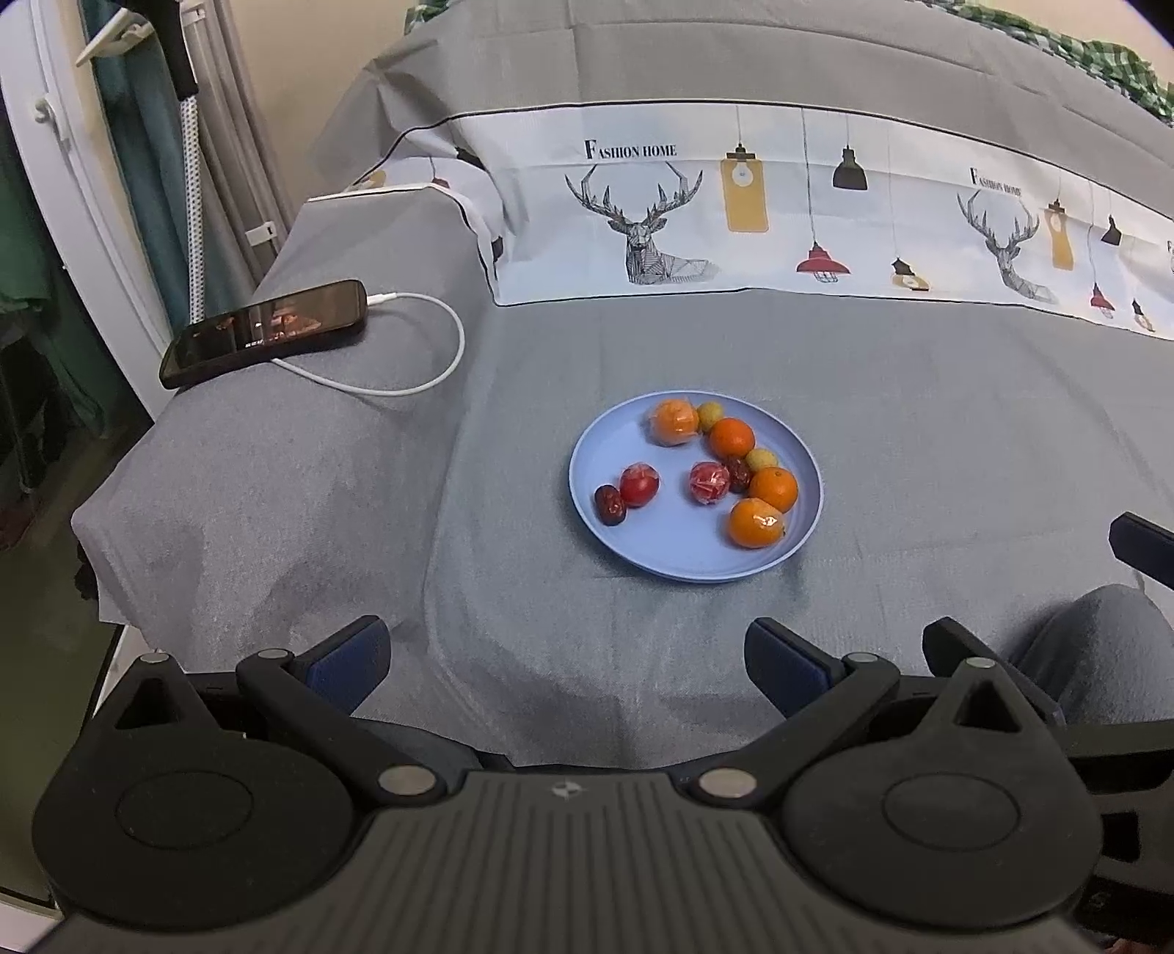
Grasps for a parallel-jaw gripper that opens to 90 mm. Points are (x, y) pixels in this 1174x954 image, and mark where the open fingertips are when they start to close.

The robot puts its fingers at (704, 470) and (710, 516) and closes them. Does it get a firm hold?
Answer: Yes

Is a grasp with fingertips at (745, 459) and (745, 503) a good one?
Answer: No

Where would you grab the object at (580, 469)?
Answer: [[712, 605], [717, 553]]

